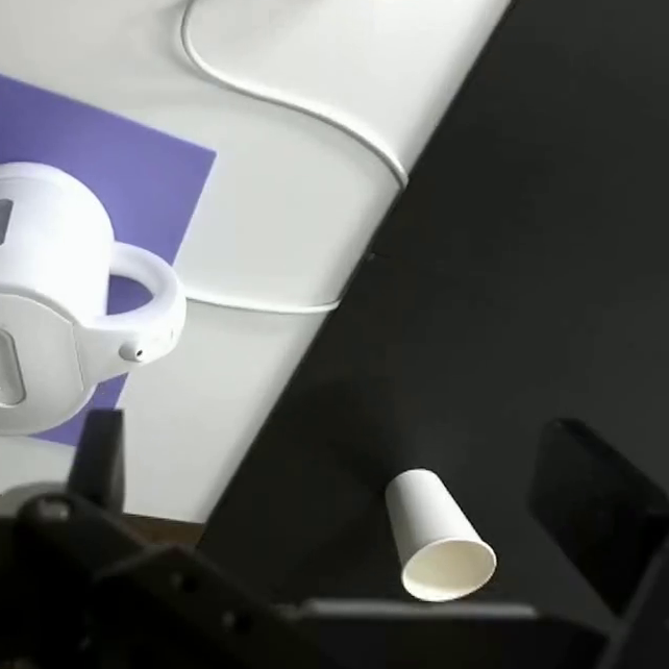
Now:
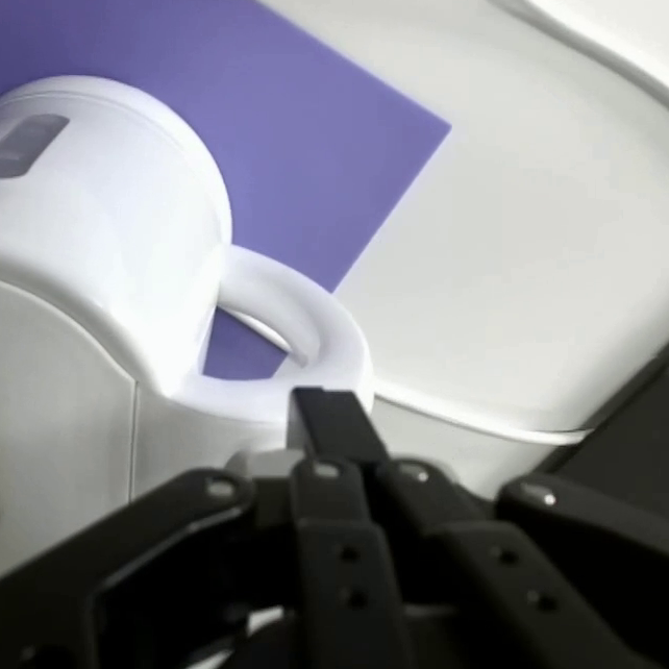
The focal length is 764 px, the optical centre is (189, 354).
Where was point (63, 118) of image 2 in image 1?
[9, 200]
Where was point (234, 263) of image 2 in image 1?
[116, 252]
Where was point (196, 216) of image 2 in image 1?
[87, 233]
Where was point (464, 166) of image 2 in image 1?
[230, 171]
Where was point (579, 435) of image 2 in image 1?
[336, 303]
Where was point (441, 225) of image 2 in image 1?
[226, 204]
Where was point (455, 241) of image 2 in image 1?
[237, 211]
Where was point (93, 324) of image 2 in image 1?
[49, 304]
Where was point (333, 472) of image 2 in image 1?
on the gripper
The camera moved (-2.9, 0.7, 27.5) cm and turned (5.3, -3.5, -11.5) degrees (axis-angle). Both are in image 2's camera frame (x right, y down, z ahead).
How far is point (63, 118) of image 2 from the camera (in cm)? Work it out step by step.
Same point in image 1: (9, 200)
Lens distortion: small
Without the rotation = (9, 200) rotated by (-5.3, 3.5, 11.5) degrees = (86, 246)
Shift in y = 246 - 118 = 128 px
Pixels from centre = 246 - 354 = -108 px
Depth = (focal length × move down - pixels from centre × move ahead) / shift = (764 × 0.7 - (-108) × 27.5) / 128 = (534.8 - (-2970)) / 128 = 3504.8 / 128 = 27.4 cm
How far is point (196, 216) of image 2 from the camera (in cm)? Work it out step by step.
Same point in image 1: (87, 233)
Lens distortion: small
Without the rotation = (87, 233) rotated by (-5.3, 3.5, 11.5) degrees = (153, 292)
Shift in y = 292 - 216 = 76 px
Pixels from centre = 292 - 354 = -62 px
Depth = (focal length × move down - pixels from centre × move ahead) / shift = (764 × 0.7 - (-62) × 27.5) / 76 = (534.8 - (-1705)) / 76 = 2239.8 / 76 = 29.5 cm
